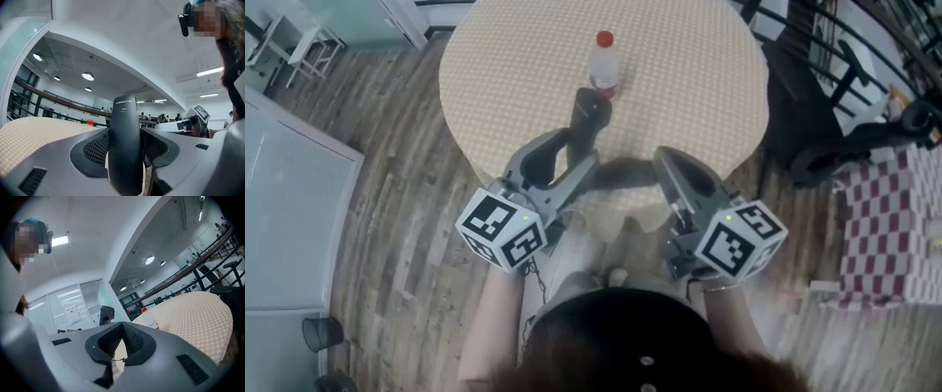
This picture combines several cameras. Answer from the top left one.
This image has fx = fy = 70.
- How much distance separates the camera from the spot at pixel <165, 85>? No need to be exact.
- 238 cm
- How much distance separates the camera from the spot at pixel <150, 62>? No need to be exact.
- 216 cm
- How much distance separates the camera from the spot at pixel <172, 104>? No need to be exact.
- 510 cm
- How much distance separates the camera from the spot at pixel <138, 88>? No need to be exact.
- 483 cm
- How much distance separates the camera from the spot at pixel <170, 41>? No need to be exact.
- 152 cm
- How much distance separates the camera from the spot at pixel <165, 88>? No need to be exact.
- 232 cm
- Is the separation between the spot at pixel <155, 84> and the camera under 100 cm? (Y/N)
- N
